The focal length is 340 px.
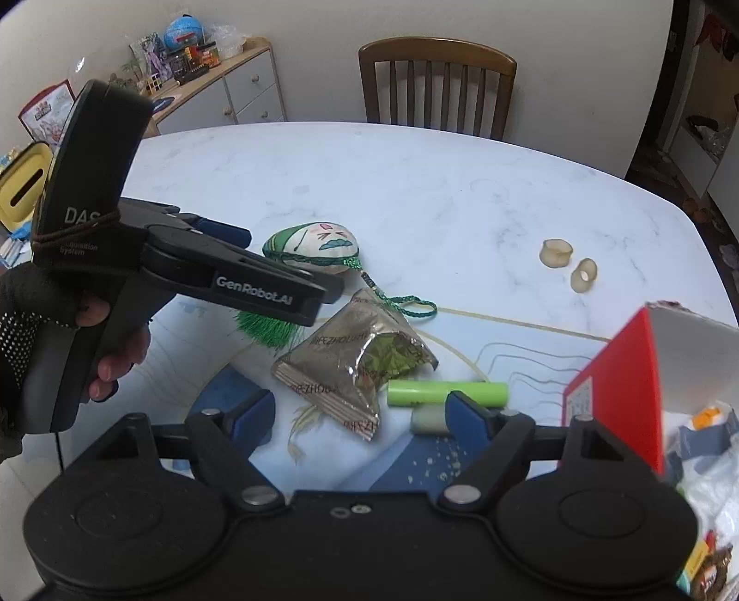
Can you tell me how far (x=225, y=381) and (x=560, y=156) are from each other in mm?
1240

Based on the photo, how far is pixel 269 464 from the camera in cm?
20.9

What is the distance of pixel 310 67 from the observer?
3.047 ft

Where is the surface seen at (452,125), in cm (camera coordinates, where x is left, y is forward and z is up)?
(-29.0, 95.7, 60.7)

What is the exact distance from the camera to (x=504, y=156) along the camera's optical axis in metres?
0.388

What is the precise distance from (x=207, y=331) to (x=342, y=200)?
0.191 meters

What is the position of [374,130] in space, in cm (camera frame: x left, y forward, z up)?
(-1.7, 43.8, 26.1)

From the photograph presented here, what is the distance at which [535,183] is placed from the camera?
0.354 metres

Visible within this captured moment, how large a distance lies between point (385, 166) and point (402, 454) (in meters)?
0.318

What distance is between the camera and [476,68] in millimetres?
777

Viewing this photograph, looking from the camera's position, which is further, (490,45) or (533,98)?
(533,98)

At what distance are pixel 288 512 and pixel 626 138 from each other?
4.459 feet

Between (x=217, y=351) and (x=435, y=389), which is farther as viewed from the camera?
(x=217, y=351)

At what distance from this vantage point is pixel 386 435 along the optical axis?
8.53 inches

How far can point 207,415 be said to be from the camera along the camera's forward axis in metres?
0.091

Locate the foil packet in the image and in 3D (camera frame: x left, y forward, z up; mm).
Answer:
(356, 365), at (3, 196, -29)

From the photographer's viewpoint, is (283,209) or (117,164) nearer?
(117,164)

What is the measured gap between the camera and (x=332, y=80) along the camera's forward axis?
963 millimetres
